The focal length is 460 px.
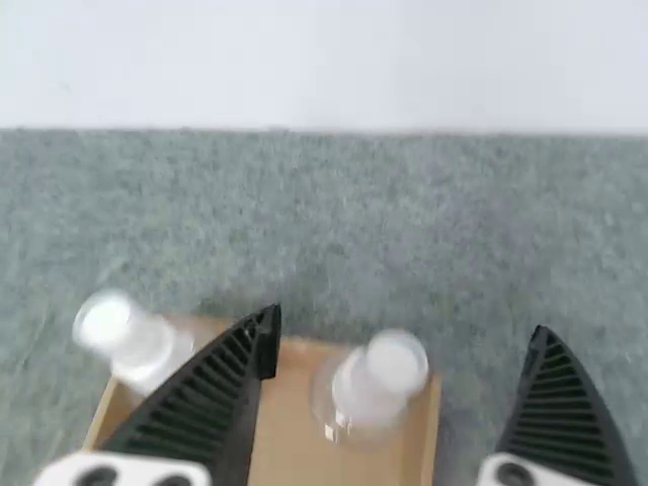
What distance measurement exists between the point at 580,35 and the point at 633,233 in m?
0.143

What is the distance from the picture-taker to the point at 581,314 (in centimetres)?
29.6

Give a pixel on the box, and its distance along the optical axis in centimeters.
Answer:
(295,406), 26.7 centimeters

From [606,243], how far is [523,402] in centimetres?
27.8

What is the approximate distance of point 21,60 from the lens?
290mm

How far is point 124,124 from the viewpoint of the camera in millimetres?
343

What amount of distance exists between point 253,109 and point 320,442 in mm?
228

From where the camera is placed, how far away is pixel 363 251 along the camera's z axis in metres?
0.321

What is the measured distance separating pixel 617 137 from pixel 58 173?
43.0 cm

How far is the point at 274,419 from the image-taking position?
0.264 metres

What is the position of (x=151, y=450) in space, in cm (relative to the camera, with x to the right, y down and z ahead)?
(-3.2, 3.6, 8.0)

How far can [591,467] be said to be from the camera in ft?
0.245

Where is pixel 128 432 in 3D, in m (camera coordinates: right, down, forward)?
(-0.037, 0.034, 0.082)

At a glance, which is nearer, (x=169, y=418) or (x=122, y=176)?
(x=169, y=418)

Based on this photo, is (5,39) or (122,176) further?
(122,176)

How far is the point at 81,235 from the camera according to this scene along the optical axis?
32.6 cm

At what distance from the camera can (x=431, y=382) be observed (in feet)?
0.742

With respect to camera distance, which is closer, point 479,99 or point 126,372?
point 126,372
